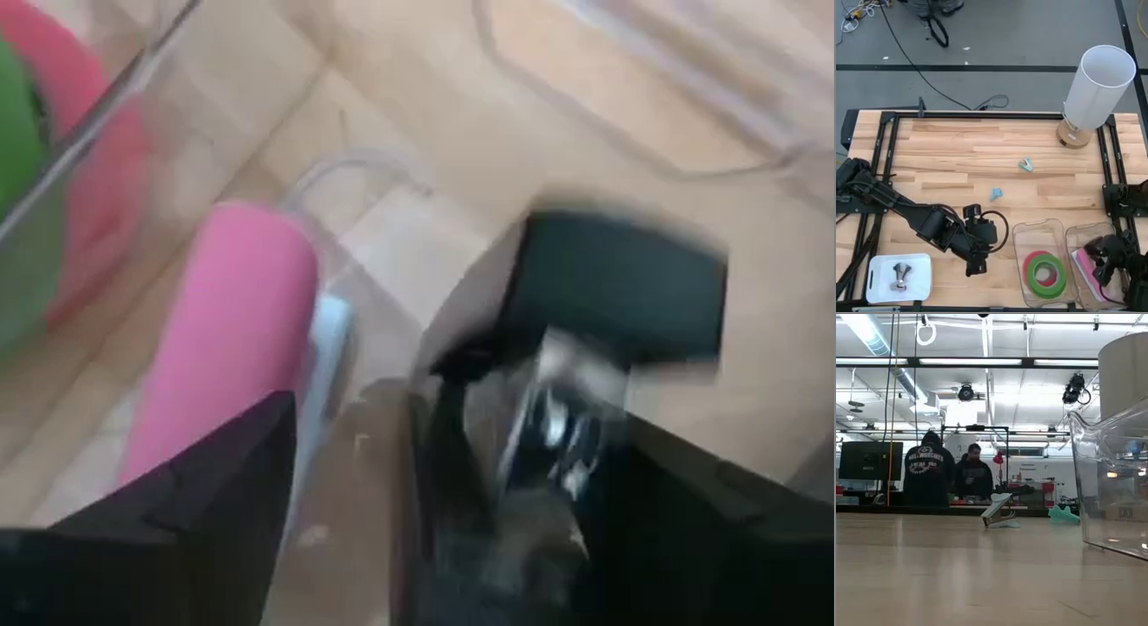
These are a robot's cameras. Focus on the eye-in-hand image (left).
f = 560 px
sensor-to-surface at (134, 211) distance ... 19 cm.
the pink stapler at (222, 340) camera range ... 11 cm.
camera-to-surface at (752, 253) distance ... 21 cm.
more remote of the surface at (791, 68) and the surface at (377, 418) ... The surface at (791, 68).
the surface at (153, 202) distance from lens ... 20 cm.
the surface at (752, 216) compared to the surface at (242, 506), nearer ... The surface at (242, 506).
